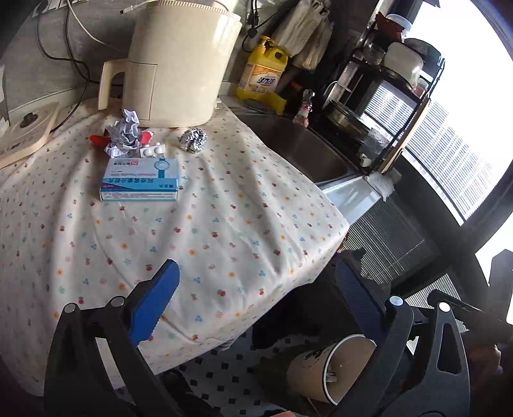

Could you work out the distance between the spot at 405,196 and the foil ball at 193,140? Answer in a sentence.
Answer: The spot at 405,196 and the foil ball at 193,140 are 81.1 centimetres apart.
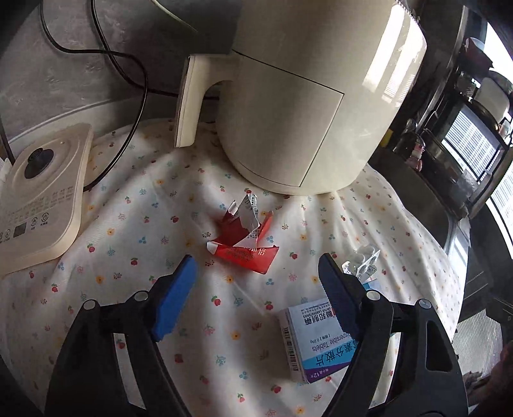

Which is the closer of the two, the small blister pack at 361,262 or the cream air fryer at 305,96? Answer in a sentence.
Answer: Of the small blister pack at 361,262 and the cream air fryer at 305,96, the shallower in depth is the cream air fryer.
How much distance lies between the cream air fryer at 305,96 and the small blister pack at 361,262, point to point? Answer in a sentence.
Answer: The direct distance between the cream air fryer at 305,96 and the small blister pack at 361,262 works out to 15.4 centimetres.
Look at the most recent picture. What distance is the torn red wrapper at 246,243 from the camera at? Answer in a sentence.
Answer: The distance between the lens and the torn red wrapper at 246,243 is 15.0 centimetres.
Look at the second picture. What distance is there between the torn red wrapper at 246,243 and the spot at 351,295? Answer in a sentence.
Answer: The torn red wrapper at 246,243 and the spot at 351,295 are 9.2 centimetres apart.
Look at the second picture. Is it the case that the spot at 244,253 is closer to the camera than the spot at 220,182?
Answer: yep
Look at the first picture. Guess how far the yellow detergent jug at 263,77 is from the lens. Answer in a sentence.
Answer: The yellow detergent jug at 263,77 is at a depth of 55.4 centimetres.
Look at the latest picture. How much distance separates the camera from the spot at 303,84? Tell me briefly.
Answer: The spot at 303,84 is at a depth of 12.8 centimetres.
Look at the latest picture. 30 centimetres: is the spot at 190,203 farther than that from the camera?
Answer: nope
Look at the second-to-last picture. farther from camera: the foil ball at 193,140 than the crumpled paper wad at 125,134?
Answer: yep
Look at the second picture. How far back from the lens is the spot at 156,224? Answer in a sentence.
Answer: Measured from the camera, the spot at 156,224 is 16.5 centimetres away.
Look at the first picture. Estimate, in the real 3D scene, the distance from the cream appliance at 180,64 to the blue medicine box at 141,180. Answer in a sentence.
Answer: In the real scene, the cream appliance at 180,64 and the blue medicine box at 141,180 are separated by 20.6 centimetres, point to point.
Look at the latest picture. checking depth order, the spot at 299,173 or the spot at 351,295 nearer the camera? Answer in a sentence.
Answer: The nearer to the camera, of the spot at 299,173 and the spot at 351,295, is the spot at 351,295.
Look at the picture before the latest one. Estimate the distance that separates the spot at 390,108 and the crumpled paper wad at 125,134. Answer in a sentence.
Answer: Measured point to point, the spot at 390,108 and the crumpled paper wad at 125,134 are 91.9 centimetres apart.
